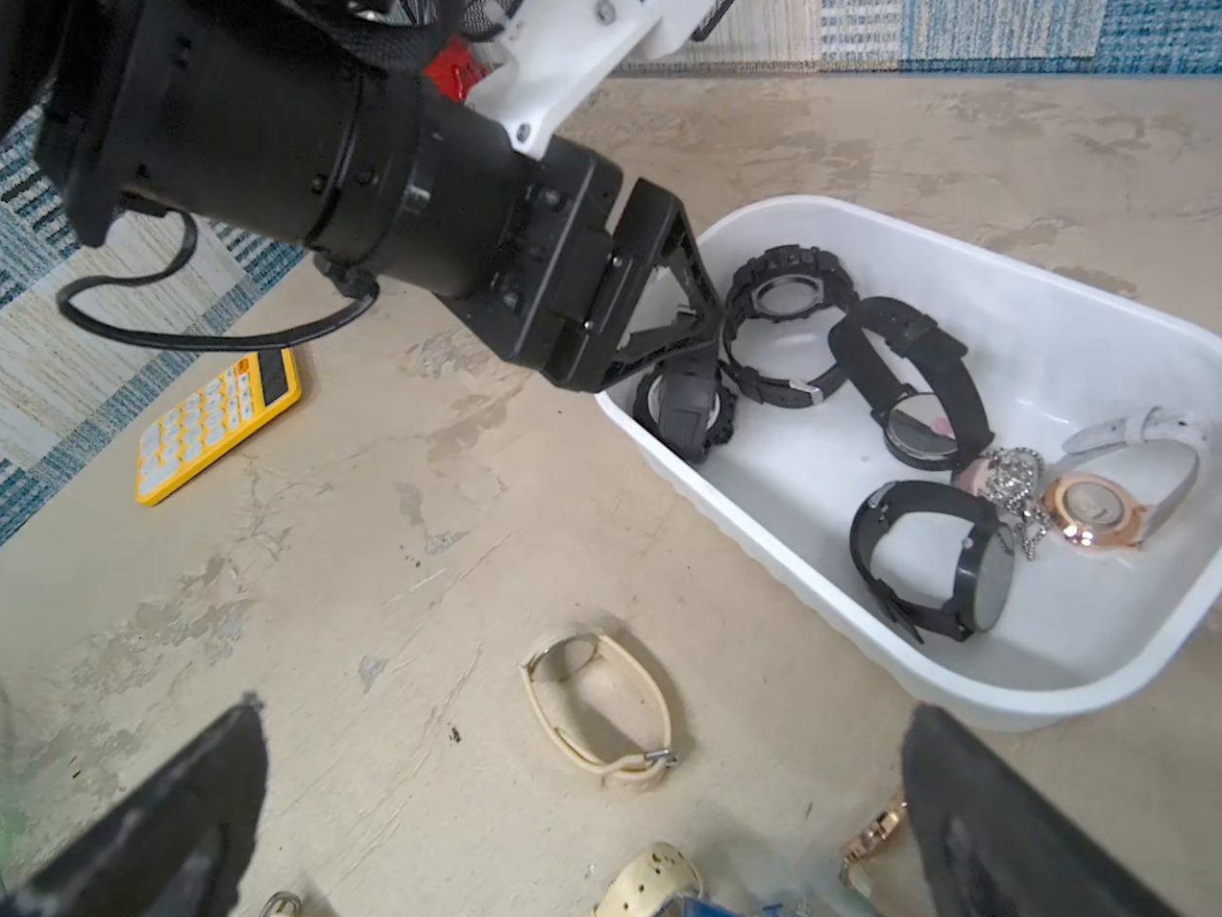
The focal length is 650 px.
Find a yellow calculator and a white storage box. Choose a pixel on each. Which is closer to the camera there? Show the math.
Yellow calculator: at (220, 424), depth: about 49.4 cm
White storage box: at (1097, 347), depth: about 27.0 cm
Comparison: 27.0 < 49.4
Closer: white storage box
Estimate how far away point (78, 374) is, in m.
0.60
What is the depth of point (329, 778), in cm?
31.1
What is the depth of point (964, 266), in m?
0.30
